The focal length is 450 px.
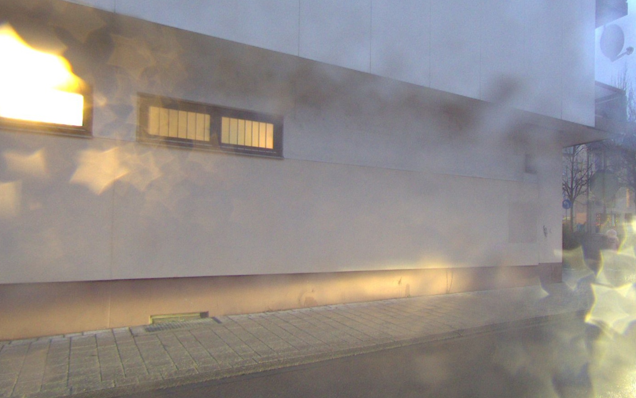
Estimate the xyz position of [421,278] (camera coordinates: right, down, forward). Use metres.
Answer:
(2.09, 1.54, 8.81)

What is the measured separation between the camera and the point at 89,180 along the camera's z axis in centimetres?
629

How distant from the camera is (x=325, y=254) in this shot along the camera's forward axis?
25.7 feet

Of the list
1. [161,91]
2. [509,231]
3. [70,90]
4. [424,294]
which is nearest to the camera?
[70,90]

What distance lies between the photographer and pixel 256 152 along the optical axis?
737 centimetres

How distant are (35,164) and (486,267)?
27.3ft

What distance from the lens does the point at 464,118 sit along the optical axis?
9525 mm

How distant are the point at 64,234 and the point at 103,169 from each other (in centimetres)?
95

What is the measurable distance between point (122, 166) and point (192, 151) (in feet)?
3.19

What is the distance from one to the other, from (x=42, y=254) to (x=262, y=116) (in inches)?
142

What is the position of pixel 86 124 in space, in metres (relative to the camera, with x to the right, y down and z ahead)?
(-3.06, -0.95, 6.32)

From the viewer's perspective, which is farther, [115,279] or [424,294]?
[424,294]

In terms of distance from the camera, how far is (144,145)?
6.61 meters

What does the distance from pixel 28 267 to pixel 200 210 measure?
7.26ft

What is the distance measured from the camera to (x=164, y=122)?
6882 mm

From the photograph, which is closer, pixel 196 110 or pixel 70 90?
pixel 70 90

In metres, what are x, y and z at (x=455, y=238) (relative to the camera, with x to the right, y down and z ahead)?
(2.91, 0.79, 9.25)

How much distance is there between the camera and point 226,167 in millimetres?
7144

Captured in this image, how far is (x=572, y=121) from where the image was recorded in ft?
34.4

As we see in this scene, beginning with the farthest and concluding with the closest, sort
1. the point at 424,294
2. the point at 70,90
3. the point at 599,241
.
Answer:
1. the point at 599,241
2. the point at 424,294
3. the point at 70,90

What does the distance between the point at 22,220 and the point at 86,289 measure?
1.12m

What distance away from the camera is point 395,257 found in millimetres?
8541

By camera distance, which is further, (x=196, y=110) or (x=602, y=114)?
(x=602, y=114)
